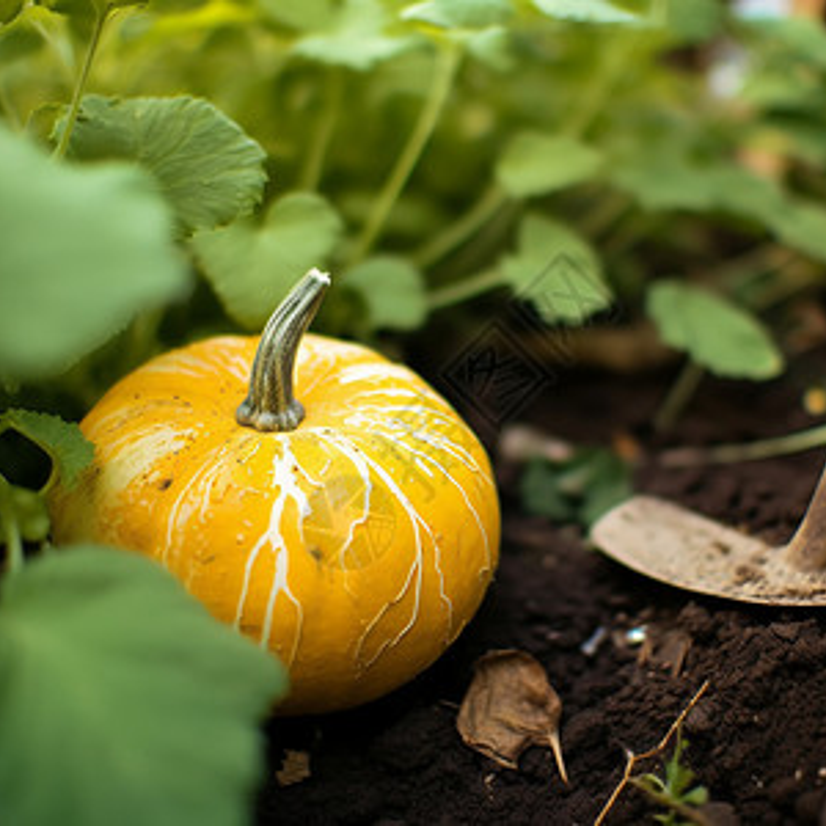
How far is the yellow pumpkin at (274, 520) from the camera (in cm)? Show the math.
Edge pixels: (144, 362), (430, 667)
Real span ≈ 13.9 cm
Apparent span = √((430 - 144)² + (667 - 362)²) = 418 px
Focal length ≈ 1640 px
Depth = focal length × real span / apparent span = 1640 × 13.9 / 418 = 54.5 cm
